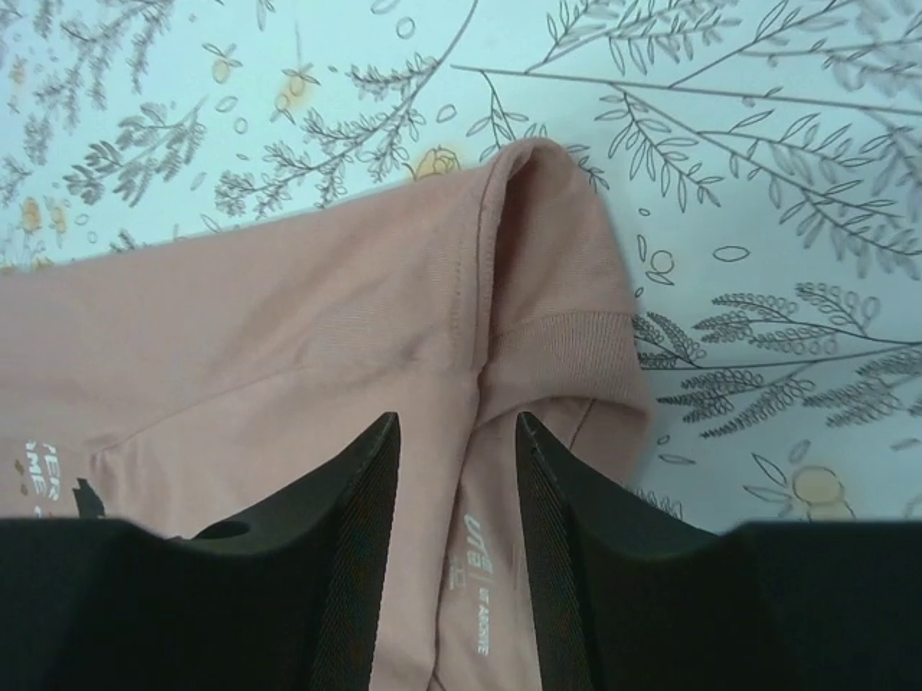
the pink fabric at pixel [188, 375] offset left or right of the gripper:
Left 0.122m
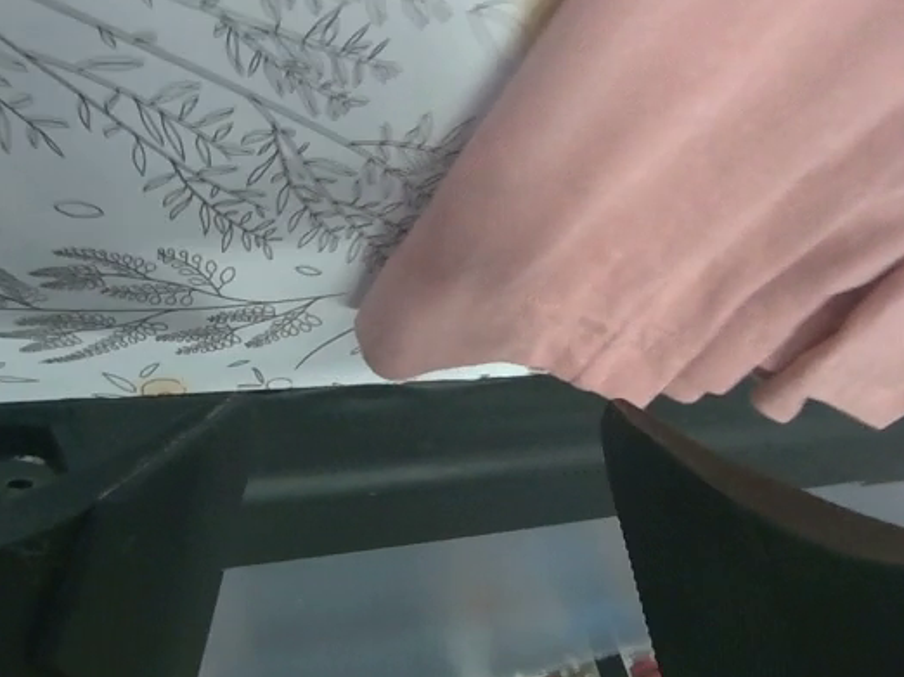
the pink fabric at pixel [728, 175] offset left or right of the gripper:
Right 0.070m
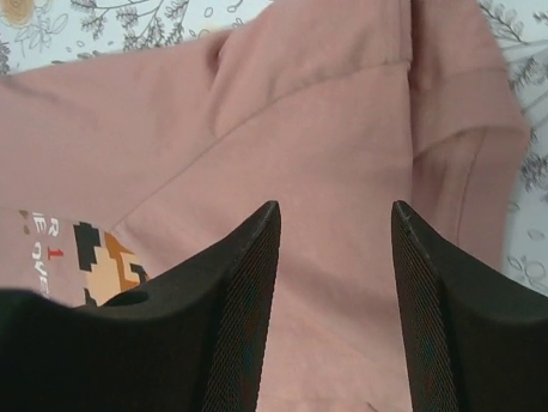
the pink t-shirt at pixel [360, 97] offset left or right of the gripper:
Right 0.010m
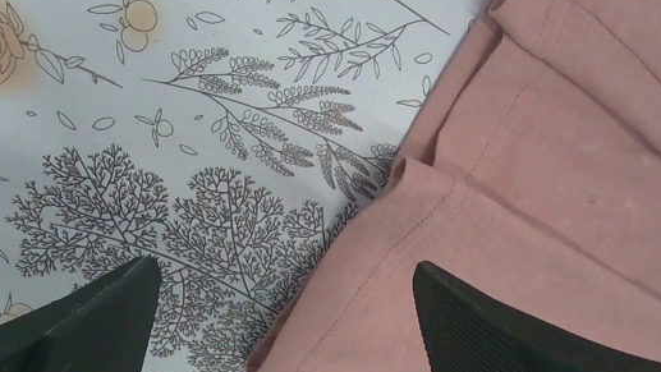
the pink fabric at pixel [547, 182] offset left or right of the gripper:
Right 0.103m
